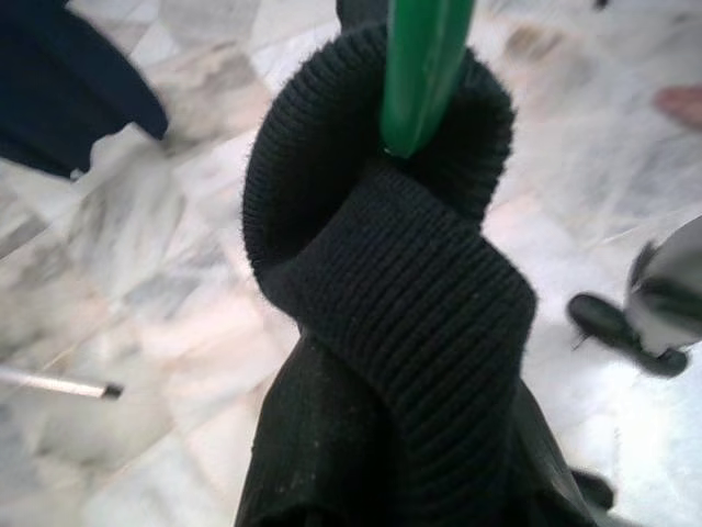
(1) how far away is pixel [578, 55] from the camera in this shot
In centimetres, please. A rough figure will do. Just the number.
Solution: 87
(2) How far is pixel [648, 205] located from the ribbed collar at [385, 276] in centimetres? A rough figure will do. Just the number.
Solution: 88
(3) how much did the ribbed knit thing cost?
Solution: can't tell from the photo
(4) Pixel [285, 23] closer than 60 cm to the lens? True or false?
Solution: false
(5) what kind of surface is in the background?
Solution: a shiny, pale marble-look floor
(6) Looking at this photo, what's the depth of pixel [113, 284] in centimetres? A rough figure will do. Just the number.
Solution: 93
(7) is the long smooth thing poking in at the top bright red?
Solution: no, it's green
